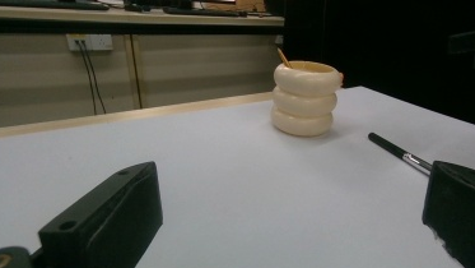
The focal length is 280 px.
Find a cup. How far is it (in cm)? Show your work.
Pixel: (310, 82)
Edges: (272, 96), (336, 100)
Size in the image = √((336 − 272)² + (100 − 96)²) = 64 px
Actual size ≈ 9.7 cm
Distance from the camera = focal length × actual size / size in the image = 280 × 9.7 / 64 = 42.4 cm
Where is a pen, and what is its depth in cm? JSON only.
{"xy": [391, 148], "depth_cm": 40.6}
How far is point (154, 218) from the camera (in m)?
0.084
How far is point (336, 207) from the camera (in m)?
0.291
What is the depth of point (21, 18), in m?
0.820
